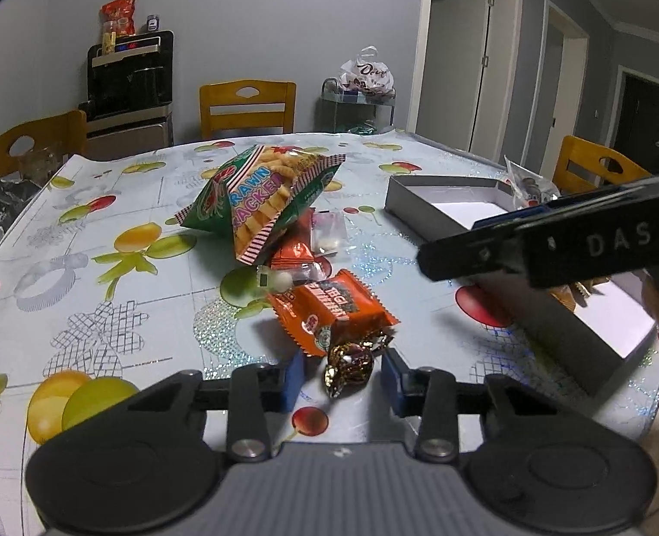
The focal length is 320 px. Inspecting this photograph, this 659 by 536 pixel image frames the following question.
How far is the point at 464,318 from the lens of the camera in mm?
211

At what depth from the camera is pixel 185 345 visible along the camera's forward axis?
0.176 meters

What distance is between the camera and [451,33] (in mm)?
2028

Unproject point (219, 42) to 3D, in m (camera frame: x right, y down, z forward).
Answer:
(-0.507, -1.028, 1.137)

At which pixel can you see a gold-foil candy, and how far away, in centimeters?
[350,367], 14.4 centimeters

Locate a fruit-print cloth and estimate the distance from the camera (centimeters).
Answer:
(119,248), 26.4 centimeters

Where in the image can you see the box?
(426, 196)

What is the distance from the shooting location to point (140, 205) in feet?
1.157

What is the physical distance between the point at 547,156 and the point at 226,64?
318.3cm

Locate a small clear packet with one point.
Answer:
(329, 231)

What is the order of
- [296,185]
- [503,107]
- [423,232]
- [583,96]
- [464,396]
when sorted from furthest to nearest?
1. [583,96]
2. [503,107]
3. [423,232]
4. [296,185]
5. [464,396]

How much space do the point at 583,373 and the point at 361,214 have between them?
267 millimetres

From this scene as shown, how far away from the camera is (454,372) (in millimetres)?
170

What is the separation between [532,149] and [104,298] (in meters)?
3.480

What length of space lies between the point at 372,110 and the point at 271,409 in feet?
5.431

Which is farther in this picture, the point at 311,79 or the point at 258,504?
the point at 311,79

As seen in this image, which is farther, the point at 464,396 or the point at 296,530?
the point at 464,396

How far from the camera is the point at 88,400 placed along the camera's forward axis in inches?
5.12

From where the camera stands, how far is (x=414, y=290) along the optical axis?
0.236 metres

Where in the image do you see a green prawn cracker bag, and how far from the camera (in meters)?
(266, 200), 0.225 meters

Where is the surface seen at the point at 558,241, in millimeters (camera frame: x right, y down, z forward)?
(68, -8, 78)

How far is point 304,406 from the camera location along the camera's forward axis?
14.7 centimetres
